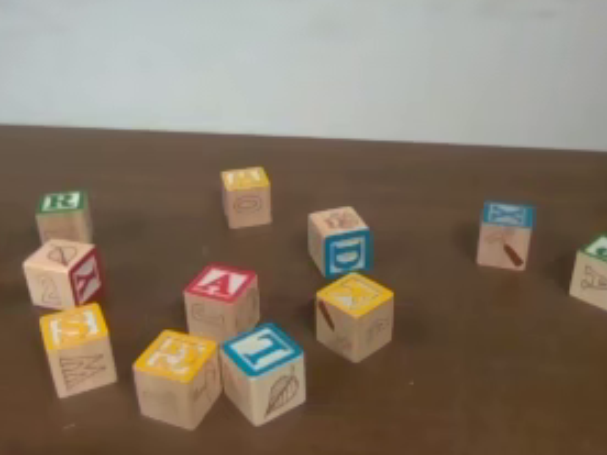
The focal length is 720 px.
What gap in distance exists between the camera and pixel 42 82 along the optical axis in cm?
66.1

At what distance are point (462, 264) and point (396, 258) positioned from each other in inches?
1.68

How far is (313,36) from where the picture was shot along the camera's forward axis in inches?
23.70

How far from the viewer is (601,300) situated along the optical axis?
1.368ft

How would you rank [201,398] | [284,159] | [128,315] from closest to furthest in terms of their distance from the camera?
1. [201,398]
2. [128,315]
3. [284,159]

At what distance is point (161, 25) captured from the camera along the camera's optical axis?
617 millimetres

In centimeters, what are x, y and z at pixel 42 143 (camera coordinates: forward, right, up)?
(64.9, -23.8, 7.6)

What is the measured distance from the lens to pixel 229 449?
0.33 meters

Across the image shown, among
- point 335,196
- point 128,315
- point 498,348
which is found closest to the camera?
point 498,348

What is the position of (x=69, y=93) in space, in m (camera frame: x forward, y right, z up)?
(0.664, -0.219, 0.126)

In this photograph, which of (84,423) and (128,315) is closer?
(84,423)

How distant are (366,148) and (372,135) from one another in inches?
0.73

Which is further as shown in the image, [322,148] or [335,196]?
[322,148]

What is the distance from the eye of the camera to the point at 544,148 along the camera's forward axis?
621mm

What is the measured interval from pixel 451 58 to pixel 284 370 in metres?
0.36

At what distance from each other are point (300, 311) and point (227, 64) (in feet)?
0.95

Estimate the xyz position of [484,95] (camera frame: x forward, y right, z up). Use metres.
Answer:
(0.606, 0.155, 0.112)

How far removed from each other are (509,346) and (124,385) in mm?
206

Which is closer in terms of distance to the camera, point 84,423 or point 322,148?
point 84,423

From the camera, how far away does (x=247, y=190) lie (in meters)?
0.50

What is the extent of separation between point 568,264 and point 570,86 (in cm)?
20.0

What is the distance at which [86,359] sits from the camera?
357mm

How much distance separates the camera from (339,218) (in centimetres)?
45.0
